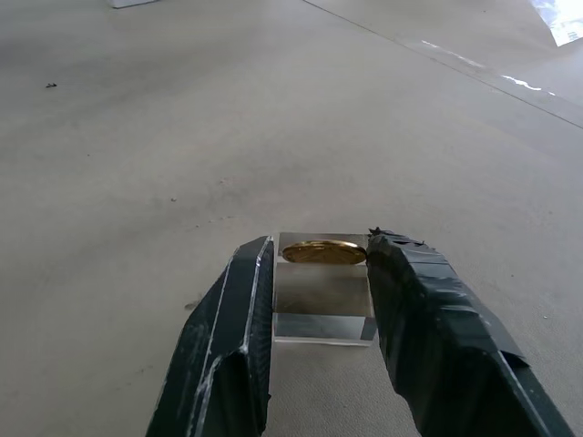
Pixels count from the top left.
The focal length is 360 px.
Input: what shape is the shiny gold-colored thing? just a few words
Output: round and flat
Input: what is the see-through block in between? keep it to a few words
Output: the two black gripper fingers
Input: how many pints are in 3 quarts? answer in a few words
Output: 6 pints
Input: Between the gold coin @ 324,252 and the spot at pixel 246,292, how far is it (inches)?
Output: 1.5 inches.
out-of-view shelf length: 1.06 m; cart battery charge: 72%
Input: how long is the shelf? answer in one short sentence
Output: the shelf is 1.06 m long.
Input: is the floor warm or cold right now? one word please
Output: unknown
